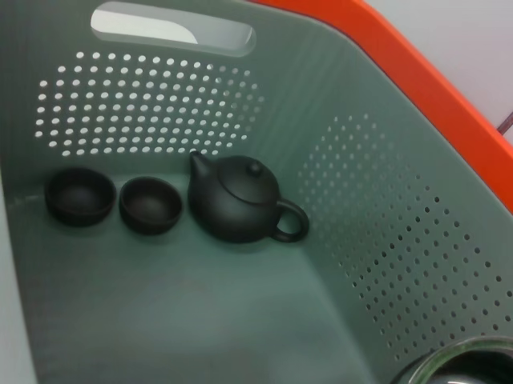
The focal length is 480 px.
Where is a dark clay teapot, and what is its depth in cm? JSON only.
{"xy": [240, 200], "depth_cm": 37.5}
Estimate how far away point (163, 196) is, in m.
0.389
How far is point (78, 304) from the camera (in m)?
0.314
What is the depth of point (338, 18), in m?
0.347
